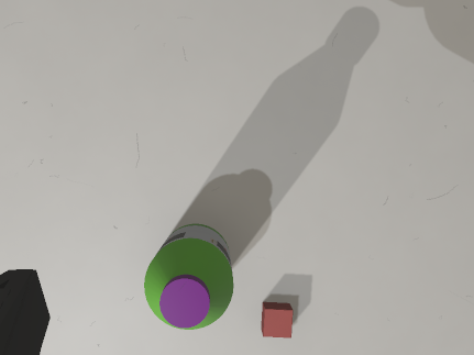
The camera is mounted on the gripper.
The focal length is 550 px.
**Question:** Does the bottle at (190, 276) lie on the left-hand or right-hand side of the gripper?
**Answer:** left

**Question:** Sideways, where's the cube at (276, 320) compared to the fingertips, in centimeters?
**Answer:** right 3.4 centimeters

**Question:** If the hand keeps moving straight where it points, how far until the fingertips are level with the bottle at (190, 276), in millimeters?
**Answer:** 153 millimeters

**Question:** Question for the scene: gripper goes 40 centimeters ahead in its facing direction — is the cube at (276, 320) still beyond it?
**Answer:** no

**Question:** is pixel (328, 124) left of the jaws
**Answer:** no

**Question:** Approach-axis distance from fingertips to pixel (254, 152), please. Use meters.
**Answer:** 0.323 meters

